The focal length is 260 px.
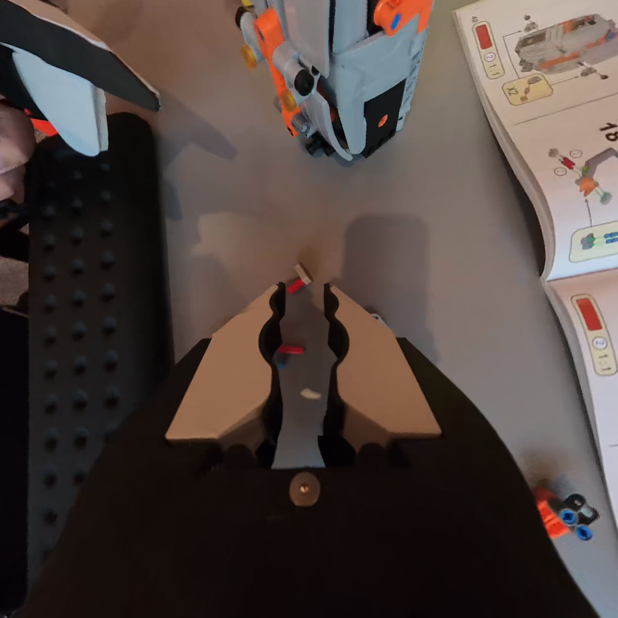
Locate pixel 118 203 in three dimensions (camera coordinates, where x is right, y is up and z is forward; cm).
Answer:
(-12.7, 7.0, 17.3)

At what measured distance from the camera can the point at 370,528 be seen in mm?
45

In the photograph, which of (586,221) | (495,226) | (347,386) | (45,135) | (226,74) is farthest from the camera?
(45,135)

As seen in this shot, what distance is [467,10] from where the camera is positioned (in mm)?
162

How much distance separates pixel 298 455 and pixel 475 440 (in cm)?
11.8

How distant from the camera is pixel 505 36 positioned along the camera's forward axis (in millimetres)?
157

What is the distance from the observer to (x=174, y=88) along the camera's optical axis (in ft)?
0.658

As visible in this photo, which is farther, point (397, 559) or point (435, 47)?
point (435, 47)

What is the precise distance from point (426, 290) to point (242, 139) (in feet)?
0.538

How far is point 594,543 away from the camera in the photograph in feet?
0.410

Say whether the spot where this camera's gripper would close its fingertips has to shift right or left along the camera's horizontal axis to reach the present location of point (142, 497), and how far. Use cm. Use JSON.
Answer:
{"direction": "left", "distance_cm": 3.2}

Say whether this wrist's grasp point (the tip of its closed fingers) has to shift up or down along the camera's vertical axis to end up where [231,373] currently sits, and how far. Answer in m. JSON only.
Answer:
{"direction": "down", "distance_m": 0.033}

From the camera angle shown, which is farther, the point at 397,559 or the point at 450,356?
the point at 450,356

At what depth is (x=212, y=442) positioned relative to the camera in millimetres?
62

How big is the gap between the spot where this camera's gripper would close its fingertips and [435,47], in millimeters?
177

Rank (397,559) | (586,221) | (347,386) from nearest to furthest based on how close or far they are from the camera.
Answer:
(397,559)
(347,386)
(586,221)

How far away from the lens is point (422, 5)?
0.302 ft

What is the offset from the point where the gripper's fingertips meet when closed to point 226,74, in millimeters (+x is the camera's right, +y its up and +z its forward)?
(-60, 162, 40)

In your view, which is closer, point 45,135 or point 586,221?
point 586,221

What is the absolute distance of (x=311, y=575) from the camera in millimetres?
40

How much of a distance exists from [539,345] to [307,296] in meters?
0.130

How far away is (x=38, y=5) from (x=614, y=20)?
291mm

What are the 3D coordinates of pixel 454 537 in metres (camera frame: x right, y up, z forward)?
(0.025, -0.039, 0.044)

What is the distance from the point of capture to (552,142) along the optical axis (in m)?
0.135

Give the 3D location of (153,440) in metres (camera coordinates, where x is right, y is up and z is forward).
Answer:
(-0.038, -0.032, 0.062)

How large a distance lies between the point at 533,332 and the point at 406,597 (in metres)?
0.151

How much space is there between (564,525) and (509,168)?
18.6cm
